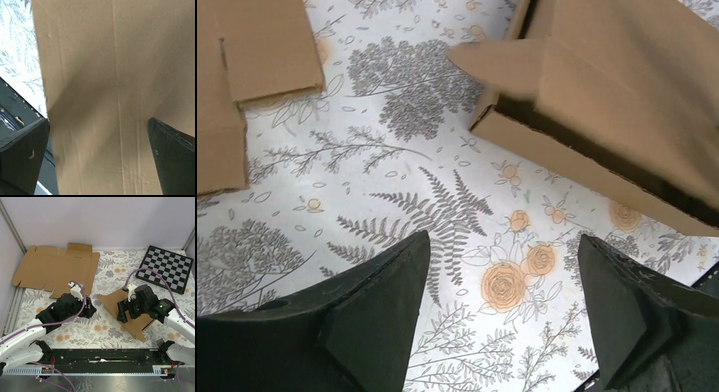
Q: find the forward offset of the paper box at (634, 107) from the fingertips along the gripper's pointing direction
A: For the fingertips to be even with the paper box at (634, 107), the arm must advance 97mm.
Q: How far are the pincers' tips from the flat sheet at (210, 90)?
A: The separation between the fingertips and the flat sheet at (210, 90) measures 231mm.
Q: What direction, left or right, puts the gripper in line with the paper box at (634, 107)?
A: Aligning the TCP with the paper box at (634, 107) requires a shift to the right.
